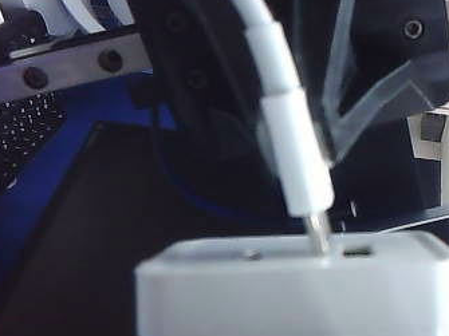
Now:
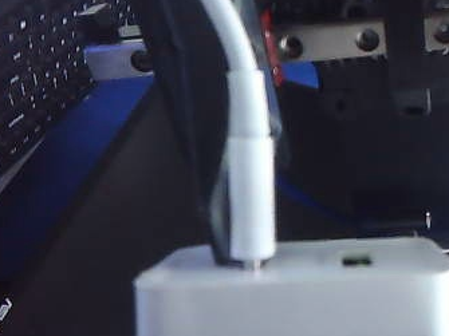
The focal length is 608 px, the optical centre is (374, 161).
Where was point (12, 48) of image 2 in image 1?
out of view
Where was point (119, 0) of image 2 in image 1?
hidden
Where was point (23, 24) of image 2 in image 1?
out of view
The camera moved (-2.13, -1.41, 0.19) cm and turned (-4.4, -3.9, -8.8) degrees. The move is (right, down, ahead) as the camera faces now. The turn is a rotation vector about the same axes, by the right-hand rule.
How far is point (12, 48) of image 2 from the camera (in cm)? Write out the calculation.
Same point in image 1: out of view, so can't triangulate
Depth ≈ 54.7 cm
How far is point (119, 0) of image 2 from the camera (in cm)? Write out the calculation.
Same point in image 1: hidden, so can't triangulate
Depth ≈ 71.3 cm
